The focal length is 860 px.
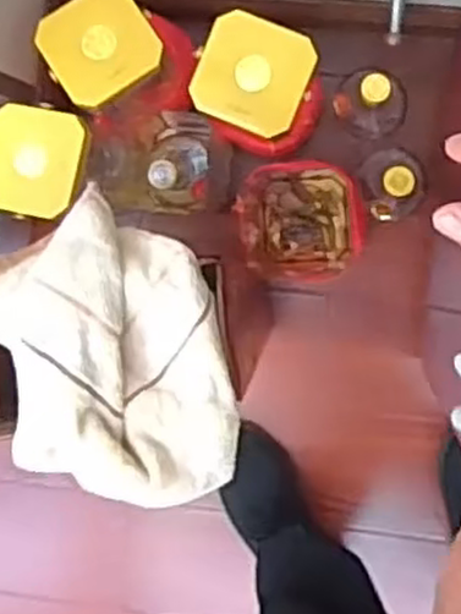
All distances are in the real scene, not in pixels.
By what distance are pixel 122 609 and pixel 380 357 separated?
4.058 ft

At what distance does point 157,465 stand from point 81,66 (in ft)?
1.410

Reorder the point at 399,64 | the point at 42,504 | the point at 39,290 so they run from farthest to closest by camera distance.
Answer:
1. the point at 42,504
2. the point at 399,64
3. the point at 39,290

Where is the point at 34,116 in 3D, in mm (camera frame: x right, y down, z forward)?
(-212, -204, 908)

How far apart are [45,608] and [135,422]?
5.173 feet

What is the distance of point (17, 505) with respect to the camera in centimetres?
214.9

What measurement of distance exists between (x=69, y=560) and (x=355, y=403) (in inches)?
45.75

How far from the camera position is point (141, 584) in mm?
2260

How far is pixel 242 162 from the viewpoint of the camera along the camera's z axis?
3.882ft

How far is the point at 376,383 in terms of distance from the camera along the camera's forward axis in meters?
1.280

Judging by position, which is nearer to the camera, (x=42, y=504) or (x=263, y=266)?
(x=263, y=266)

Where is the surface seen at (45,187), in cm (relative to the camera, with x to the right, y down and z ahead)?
(-20.0, -13.0, 92.7)

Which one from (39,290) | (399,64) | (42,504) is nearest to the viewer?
(39,290)

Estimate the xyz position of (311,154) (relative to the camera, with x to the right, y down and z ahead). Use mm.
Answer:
(111, -210, 1173)

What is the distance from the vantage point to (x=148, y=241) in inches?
29.70

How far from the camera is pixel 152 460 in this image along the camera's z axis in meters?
0.737

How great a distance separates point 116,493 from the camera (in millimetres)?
744

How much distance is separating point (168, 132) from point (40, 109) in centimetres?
26.3

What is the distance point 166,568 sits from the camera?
228.8cm

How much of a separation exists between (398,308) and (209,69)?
20.44 inches

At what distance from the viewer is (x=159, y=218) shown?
1.179m

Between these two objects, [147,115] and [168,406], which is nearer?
[168,406]
